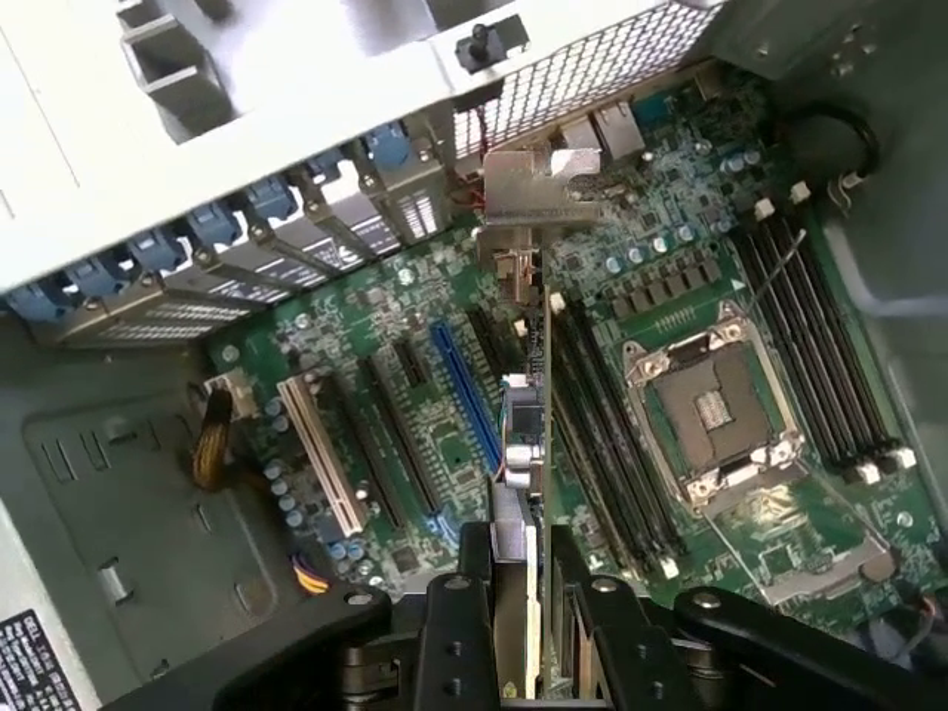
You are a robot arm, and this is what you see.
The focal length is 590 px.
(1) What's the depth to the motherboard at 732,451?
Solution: 30.6 centimetres.
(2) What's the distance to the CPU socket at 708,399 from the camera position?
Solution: Somewhere near 30.6 centimetres.
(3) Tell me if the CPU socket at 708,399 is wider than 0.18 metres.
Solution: No.
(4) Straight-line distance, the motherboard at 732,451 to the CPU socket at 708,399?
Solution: Close to 3.0 centimetres.
